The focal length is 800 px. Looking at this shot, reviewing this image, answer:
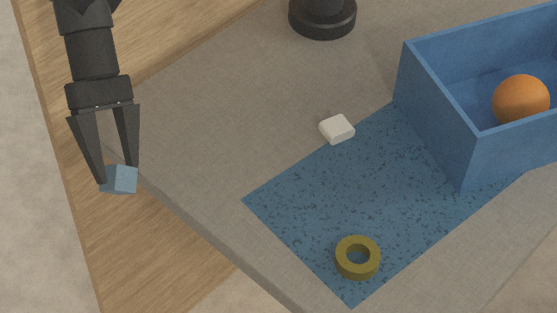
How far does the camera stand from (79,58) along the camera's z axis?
38.26 inches

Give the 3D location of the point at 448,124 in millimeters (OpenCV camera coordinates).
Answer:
(233, -44, 1086)

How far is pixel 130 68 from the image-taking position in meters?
1.307

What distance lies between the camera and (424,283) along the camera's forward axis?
102.3 centimetres

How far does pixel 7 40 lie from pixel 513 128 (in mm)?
2022

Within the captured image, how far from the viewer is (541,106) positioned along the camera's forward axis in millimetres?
1141

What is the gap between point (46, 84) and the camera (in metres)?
1.181

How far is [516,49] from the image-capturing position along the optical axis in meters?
1.254

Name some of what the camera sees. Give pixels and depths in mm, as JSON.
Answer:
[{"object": "block", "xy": [120, 179], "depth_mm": 996}, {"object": "charger", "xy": [335, 128], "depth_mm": 1163}]

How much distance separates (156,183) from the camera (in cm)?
111.6

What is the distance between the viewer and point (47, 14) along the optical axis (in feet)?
3.632

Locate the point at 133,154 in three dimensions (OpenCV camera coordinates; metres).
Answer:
(-0.187, -0.002, 1.027)
